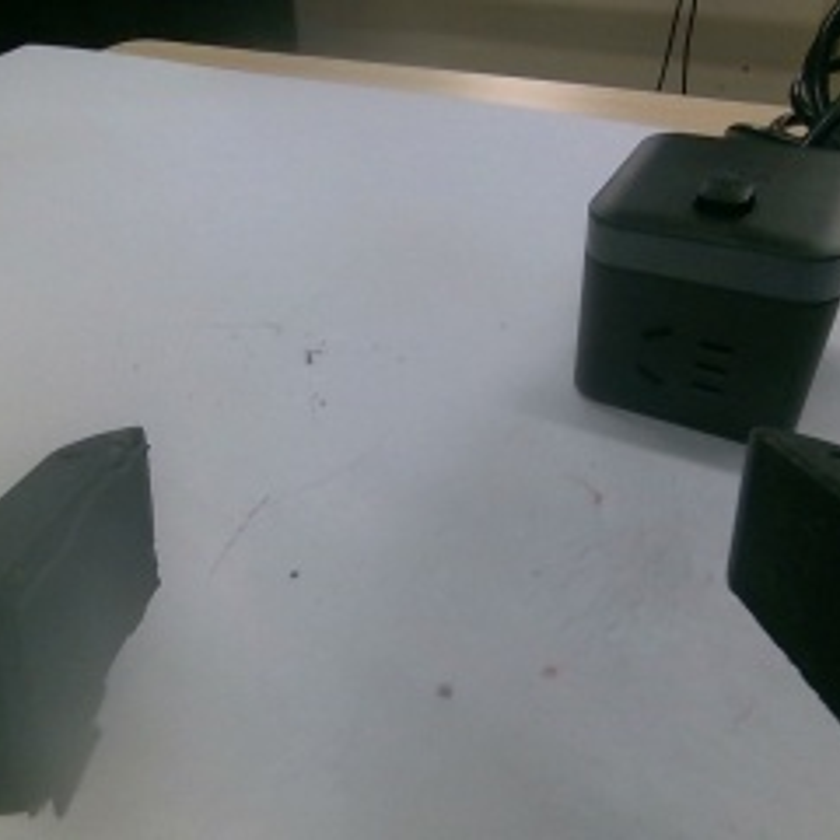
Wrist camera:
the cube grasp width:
2.2 inches.
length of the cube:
3.2 inches.
